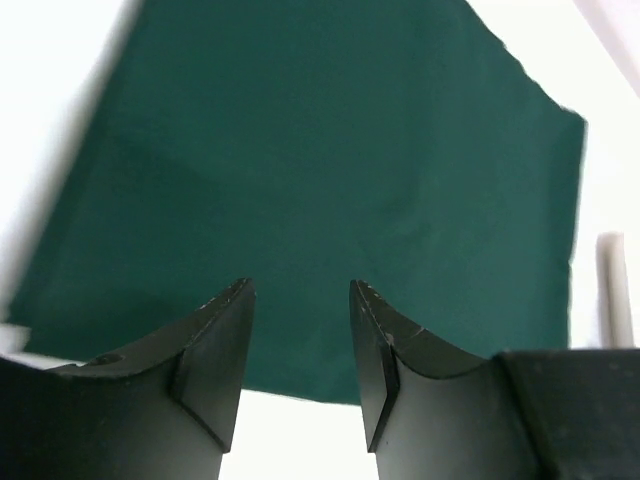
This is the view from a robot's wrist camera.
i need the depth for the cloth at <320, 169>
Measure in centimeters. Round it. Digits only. 25
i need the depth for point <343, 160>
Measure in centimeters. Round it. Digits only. 26
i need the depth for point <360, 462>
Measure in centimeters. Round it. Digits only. 25
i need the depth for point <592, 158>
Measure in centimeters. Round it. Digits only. 50
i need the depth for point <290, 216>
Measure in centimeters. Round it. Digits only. 23
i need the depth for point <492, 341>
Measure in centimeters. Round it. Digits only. 34
